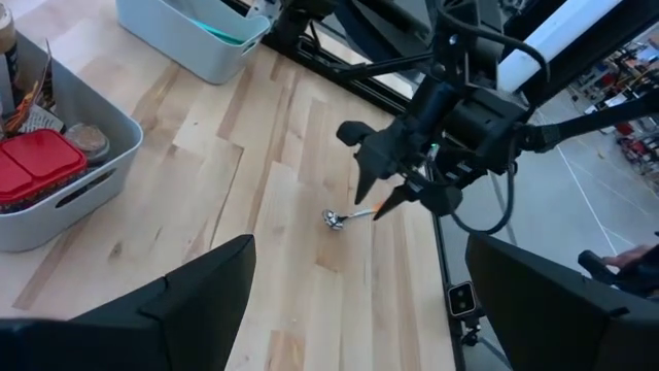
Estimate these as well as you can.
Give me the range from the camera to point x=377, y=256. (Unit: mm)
Roughly 500 millimeters from the viewpoint.
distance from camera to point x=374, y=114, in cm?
Looks like 72.1 centimeters.
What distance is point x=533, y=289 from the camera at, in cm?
7.7 centimeters, roughly.
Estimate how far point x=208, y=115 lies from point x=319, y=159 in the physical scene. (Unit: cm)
My estimate is 18.3 centimeters.
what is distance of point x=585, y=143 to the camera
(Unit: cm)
Looks like 476.3 centimeters.
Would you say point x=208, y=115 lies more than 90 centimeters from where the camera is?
Nope
